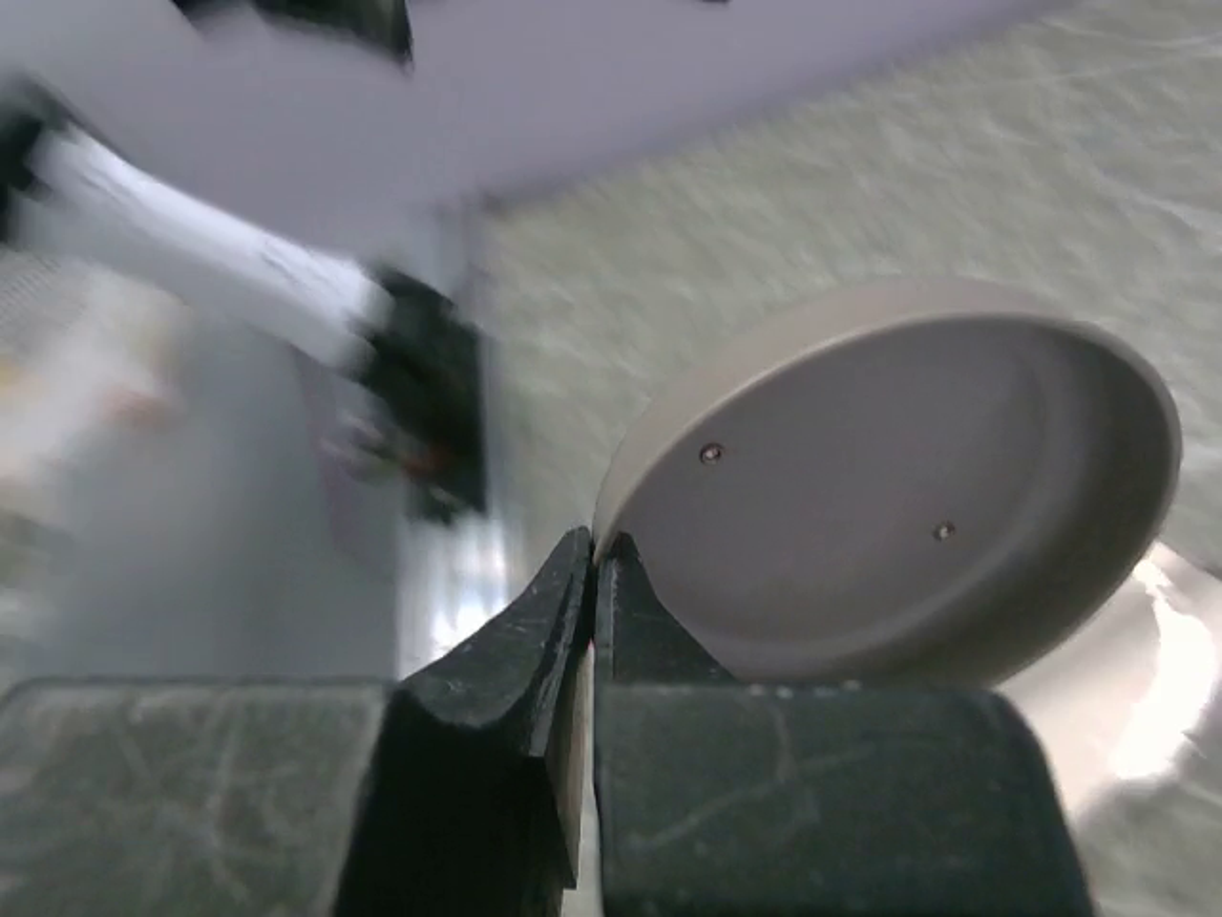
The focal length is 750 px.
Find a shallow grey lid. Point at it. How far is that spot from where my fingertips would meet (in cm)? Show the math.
Where the fingertips would meet: pixel (598, 548), depth ≈ 14.9 cm
Shallow grey lid: pixel (909, 478), depth ≈ 16.1 cm
Ahead = object depth - fingertip depth = 16.1 - 14.9 = 1.2 cm
Right of the fingertips ≈ 6.6 cm
Down from the fingertips ≈ -1.3 cm
Distance = √(ahead² + right² + down²) = √(1.2² + 6.6² + (-1.3)²) = 6.8 cm
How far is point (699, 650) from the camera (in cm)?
8.6
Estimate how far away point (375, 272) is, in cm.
54.9
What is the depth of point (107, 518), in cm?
75.5
